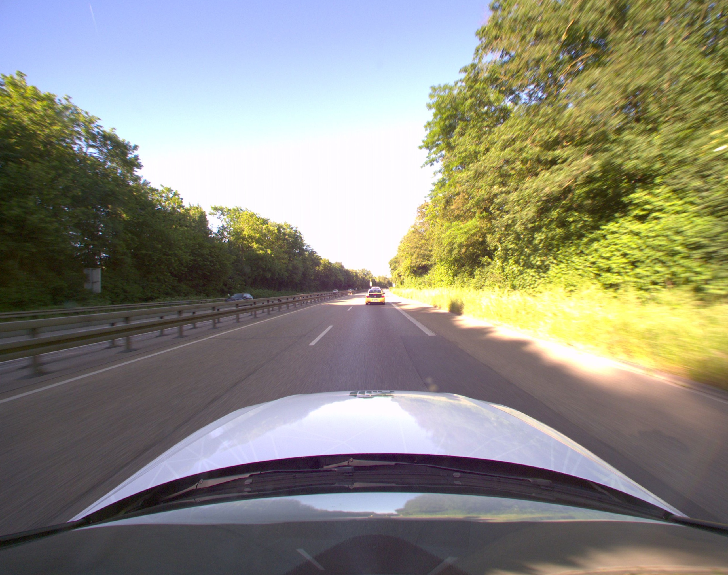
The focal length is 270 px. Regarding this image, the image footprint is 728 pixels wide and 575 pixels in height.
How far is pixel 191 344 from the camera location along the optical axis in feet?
25.1

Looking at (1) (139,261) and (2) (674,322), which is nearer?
(2) (674,322)

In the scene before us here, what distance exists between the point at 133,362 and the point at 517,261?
17.2 metres

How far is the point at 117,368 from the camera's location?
545cm

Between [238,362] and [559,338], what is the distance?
26.3 feet

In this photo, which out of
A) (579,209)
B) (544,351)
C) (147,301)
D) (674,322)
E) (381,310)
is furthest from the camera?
(147,301)

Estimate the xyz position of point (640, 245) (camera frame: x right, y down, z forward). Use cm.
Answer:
(894, -135, 874)

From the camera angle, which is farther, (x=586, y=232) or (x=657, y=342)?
(x=586, y=232)

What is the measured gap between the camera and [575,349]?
6.62 metres

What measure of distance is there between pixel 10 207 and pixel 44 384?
20695mm

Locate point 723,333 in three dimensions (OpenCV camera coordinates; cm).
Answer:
(557, 71, 417)

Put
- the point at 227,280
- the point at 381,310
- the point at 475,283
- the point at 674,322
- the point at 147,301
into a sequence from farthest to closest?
the point at 227,280
the point at 147,301
the point at 475,283
the point at 381,310
the point at 674,322

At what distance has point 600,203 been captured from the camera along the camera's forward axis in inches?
514

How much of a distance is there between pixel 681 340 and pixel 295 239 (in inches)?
3163

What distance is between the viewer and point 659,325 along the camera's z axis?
4.86 m

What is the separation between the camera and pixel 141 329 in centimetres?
751

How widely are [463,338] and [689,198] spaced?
7.53 metres

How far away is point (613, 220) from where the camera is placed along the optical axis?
10.1m

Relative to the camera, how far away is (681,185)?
7.66 m

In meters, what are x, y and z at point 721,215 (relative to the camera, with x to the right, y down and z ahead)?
(9.54, -1.90, 7.17)

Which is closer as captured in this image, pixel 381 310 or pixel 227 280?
pixel 381 310

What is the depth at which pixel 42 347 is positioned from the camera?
208 inches

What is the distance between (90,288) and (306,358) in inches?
982
